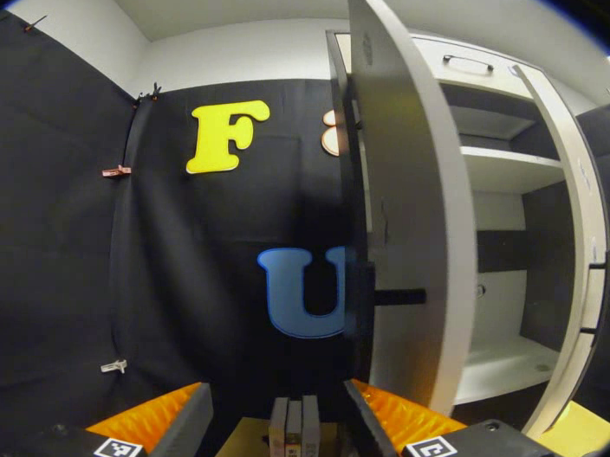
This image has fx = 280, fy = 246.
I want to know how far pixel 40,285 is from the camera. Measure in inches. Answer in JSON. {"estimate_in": 16.8}
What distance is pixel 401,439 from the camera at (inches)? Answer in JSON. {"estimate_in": 2.8}
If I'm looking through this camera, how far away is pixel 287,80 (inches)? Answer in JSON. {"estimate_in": 38.4}
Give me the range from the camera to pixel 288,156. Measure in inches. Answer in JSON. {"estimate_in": 36.0}
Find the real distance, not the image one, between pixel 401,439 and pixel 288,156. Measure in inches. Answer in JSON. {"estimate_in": 36.4}
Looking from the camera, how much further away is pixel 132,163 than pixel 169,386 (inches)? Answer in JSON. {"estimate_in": 4.4}
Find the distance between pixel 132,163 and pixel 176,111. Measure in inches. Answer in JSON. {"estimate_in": 11.4}
